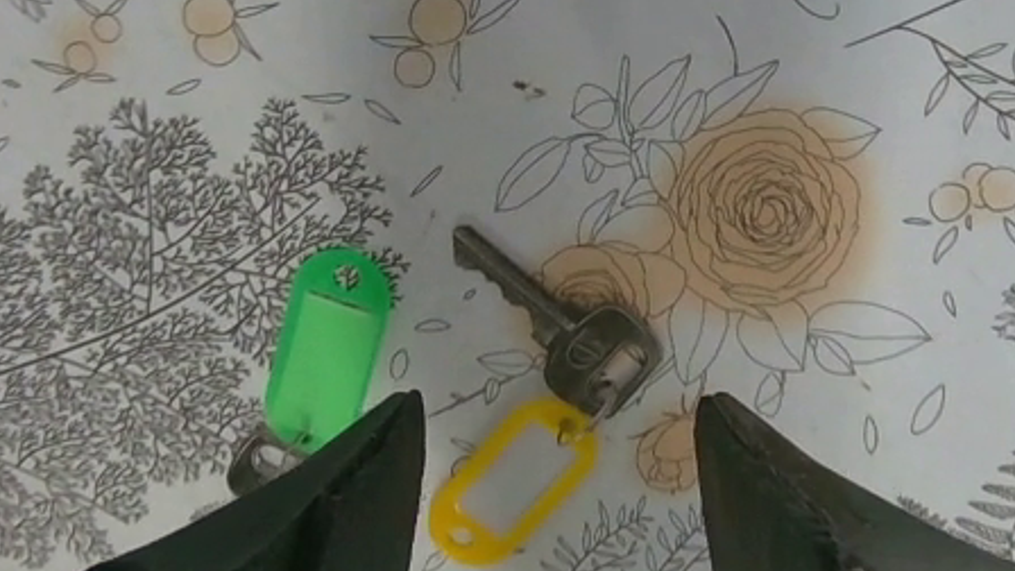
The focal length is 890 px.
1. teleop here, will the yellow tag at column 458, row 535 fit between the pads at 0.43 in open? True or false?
false
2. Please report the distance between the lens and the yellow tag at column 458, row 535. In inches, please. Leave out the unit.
8.2
